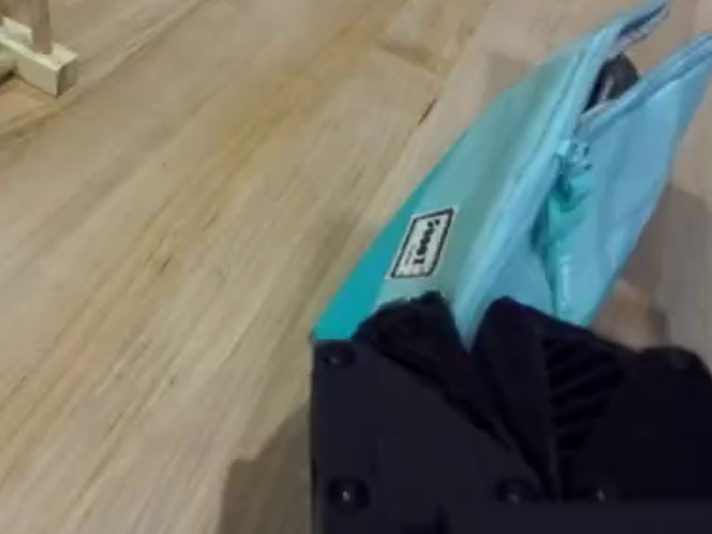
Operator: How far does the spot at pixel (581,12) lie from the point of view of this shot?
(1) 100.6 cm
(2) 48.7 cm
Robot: (2) 48.7 cm
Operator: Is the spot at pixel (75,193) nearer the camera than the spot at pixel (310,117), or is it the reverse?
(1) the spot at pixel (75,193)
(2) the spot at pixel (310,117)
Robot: (1) the spot at pixel (75,193)
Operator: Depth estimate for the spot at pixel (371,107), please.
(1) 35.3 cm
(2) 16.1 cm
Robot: (1) 35.3 cm
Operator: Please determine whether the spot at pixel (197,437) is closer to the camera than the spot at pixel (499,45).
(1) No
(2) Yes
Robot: (2) Yes
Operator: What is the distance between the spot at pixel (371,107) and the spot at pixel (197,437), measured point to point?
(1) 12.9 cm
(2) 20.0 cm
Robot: (2) 20.0 cm
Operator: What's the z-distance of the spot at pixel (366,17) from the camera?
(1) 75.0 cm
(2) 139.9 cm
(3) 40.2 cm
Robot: (3) 40.2 cm
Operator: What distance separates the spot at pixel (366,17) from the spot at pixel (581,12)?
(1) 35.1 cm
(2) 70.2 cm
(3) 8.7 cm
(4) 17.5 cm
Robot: (4) 17.5 cm
